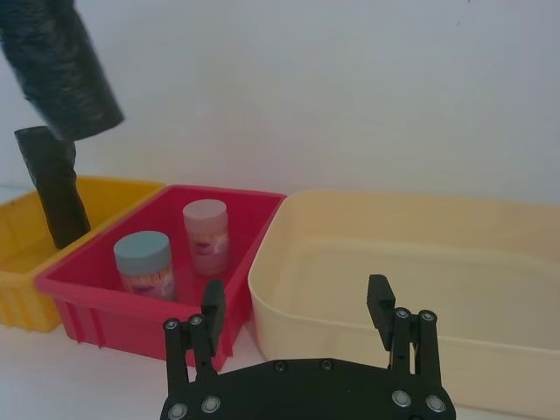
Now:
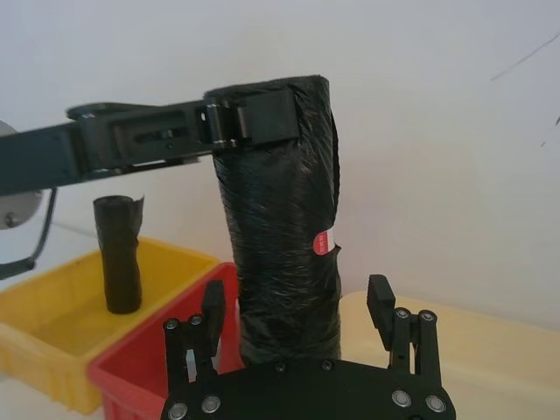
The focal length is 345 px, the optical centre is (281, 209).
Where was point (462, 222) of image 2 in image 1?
[391, 112]
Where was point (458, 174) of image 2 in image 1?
[383, 63]
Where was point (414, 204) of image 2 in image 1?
[346, 100]
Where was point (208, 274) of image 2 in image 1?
[154, 196]
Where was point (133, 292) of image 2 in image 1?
[79, 226]
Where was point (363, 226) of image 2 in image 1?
[301, 130]
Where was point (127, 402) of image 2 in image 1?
[80, 300]
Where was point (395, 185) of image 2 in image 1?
[326, 83]
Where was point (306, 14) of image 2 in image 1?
out of view
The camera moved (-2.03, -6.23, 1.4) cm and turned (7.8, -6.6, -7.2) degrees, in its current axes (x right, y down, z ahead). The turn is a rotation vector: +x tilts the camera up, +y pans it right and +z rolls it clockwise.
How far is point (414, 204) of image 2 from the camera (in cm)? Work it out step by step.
In image 1: (346, 100)
Lens distortion: small
With the camera's turn undone = (346, 100) rotated by (-7.8, 6.6, 7.2) degrees = (396, 159)
Disparity in y = 159 - 204 = -45 px
Pixels from centre = 159 - 209 = -50 px
Depth = (focal length * move down - pixels from centre * move ahead) / disparity = (345 * (-6.23) - (-50) * 1.4) / (-45) = (-2149.35 - (-70)) / (-45) = -2079.35 / (-45) = 46.2 cm
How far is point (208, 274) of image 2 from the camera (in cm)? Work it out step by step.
In image 1: (154, 196)
Lens distortion: small
With the camera's turn undone = (154, 196) rotated by (-7.8, 6.6, 7.2) degrees = (197, 230)
Disparity in y = 230 - 274 = -44 px
Pixels from centre = 230 - 209 = 21 px
Depth = (focal length * move down - pixels from centre * move ahead) / disparity = (345 * (-6.23) - 21 * 1.4) / (-44) = (-2149.35 - 29.4) / (-44) = -2178.75 / (-44) = 49.5 cm
